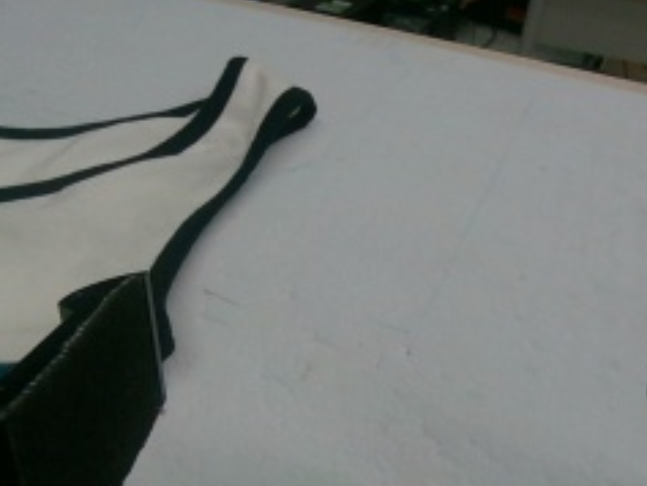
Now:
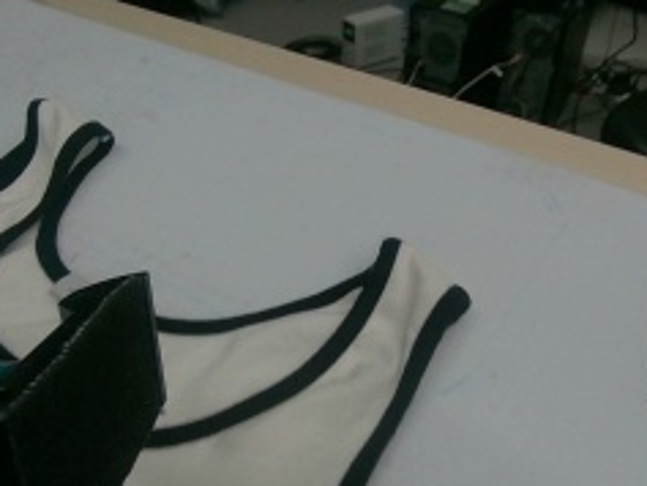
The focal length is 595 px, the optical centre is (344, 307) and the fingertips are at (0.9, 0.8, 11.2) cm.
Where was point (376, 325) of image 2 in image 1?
[224, 124]
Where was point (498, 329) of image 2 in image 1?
[343, 127]
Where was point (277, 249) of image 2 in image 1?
[124, 82]
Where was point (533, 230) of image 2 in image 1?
[379, 72]
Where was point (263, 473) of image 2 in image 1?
[103, 212]
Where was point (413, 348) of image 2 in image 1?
[258, 134]
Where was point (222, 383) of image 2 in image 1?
[64, 165]
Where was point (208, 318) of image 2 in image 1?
[49, 127]
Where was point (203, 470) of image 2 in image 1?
[39, 214]
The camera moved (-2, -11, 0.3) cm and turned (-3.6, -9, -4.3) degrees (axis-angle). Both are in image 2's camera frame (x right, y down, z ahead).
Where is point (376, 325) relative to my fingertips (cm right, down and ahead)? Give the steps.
In image 1: (224, 124)
Lens distortion: small
Without the rotation = (224, 124) rotated by (3.6, 9, 4.3) degrees = (333, 81)
Disparity in y = 81 − 325 = -244 px
Pixels from centre = 81 − 307 = -226 px
Depth = (focal length × move down − pixels from centre × move ahead) / disparity = (595 × (-11) − (-226) × 0.3) / (-244) = (-6545 − (-67.8)) / (-244) = -6477.2 / (-244) = 26.5 cm
Right of the camera = (x − centre x) × depth / focal length = (376 − 344) × 26.5 / 595 = 1.4 cm
Down from the camera = (y − centre y) × depth / focal length = (325 − 307) × 26.5 / 595 = 0.8 cm
From the fingertips = (right, down, depth) − fingertips = (1.4, 0.8, 26.5) − (0.9, 0.8, 11.2) = (0.5, 0.0, 15.3) cm
Between the fingers? no
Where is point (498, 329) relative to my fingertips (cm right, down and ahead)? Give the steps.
In image 1: (343, 127)
Lens distortion: small
Without the rotation = (343, 127) rotated by (3.6, 9, 4.3) degrees = (454, 86)
Disparity in y = 86 − 329 = -243 px
Pixels from centre = 86 − 307 = -221 px
Depth = (focal length × move down − pixels from centre × move ahead) / disparity = (595 × (-11) − (-221) × 0.3) / (-243) = (-6545 − (-66.3)) / (-243) = -6478.7 / (-243) = 26.7 cm
Right of the camera = (x − centre x) × depth / focal length = (498 − 344) × 26.7 / 595 = 6.9 cm
Down from the camera = (y − centre y) × depth / focal length = (329 − 307) × 26.7 / 595 = 1.0 cm
From the fingertips = (right, down, depth) − fingertips = (6.9, 1.0, 26.7) − (0.9, 0.8, 11.2) = (6.0, 0.2, 15.5) cm
Between the fingers? no
